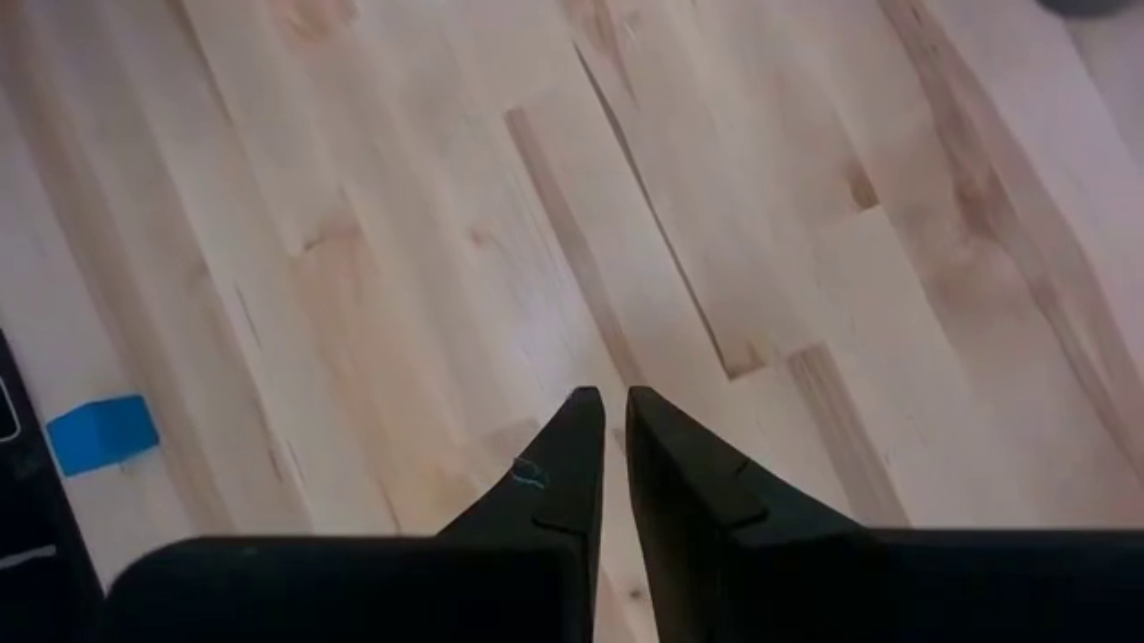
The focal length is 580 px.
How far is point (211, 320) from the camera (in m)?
0.306
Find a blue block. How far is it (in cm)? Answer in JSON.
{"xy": [104, 431], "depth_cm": 29.0}
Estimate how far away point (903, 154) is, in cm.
24.0
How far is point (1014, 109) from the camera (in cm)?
23.1
